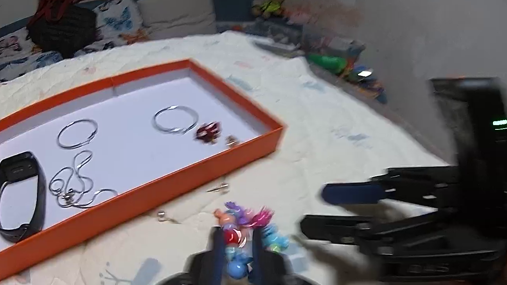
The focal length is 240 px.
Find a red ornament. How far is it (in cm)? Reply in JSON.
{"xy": [207, 134], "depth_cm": 26.4}
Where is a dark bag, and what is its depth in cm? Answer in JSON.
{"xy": [62, 26], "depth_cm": 113.0}
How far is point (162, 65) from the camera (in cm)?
33.1
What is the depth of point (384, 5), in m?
1.353
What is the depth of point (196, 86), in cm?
35.4
